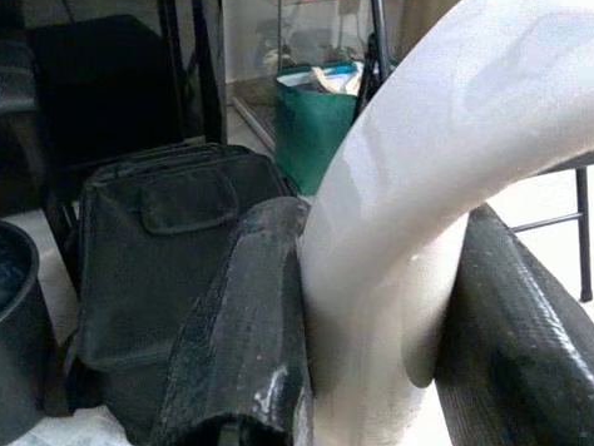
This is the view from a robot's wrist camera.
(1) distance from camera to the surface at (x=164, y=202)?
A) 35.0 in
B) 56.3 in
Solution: A
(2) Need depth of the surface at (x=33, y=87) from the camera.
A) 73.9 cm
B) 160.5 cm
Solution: A
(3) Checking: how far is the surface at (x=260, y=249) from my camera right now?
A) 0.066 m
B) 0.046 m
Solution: A
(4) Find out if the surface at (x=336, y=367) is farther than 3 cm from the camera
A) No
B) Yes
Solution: B
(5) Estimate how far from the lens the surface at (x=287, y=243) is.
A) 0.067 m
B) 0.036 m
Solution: A
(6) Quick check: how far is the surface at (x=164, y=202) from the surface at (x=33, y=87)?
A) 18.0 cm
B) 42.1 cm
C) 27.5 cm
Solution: C
